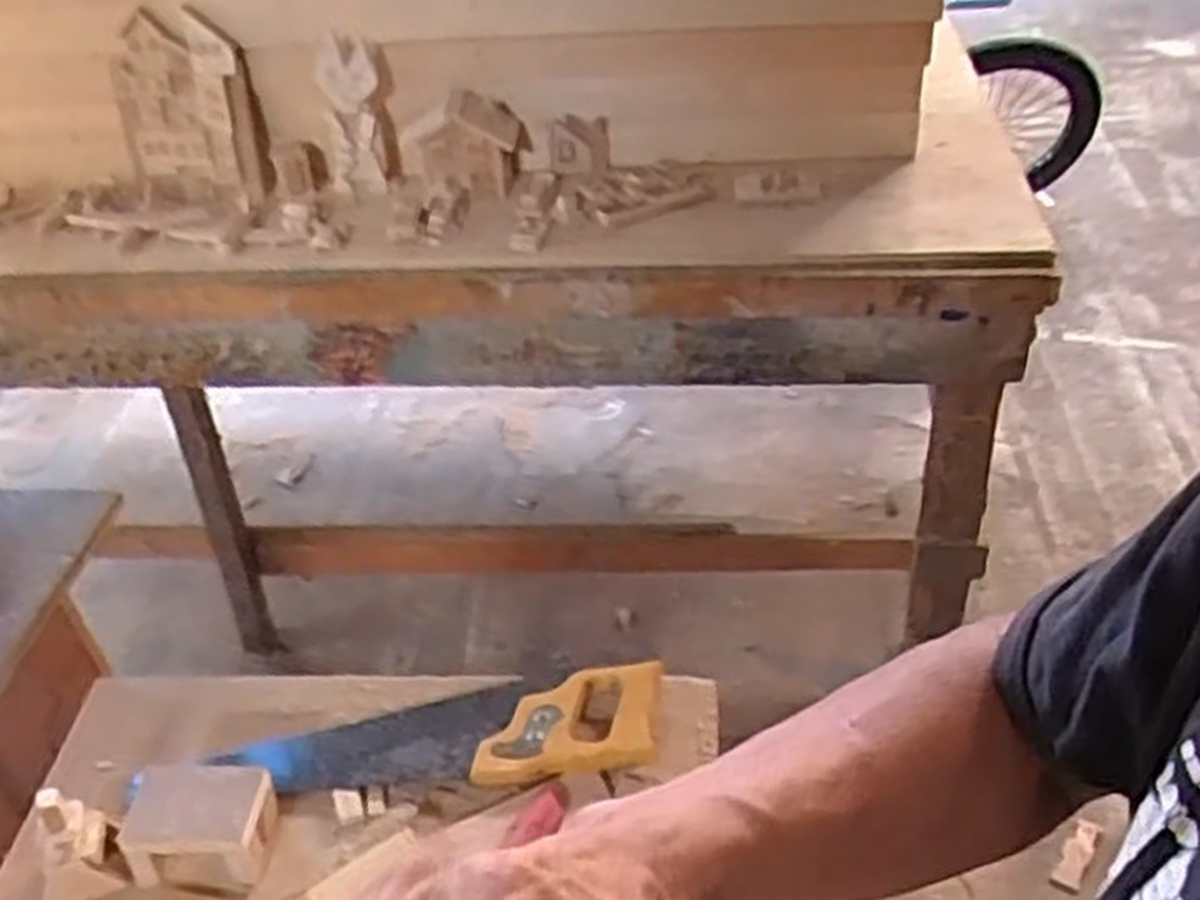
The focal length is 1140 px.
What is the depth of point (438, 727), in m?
0.876
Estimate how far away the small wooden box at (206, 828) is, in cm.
82.4
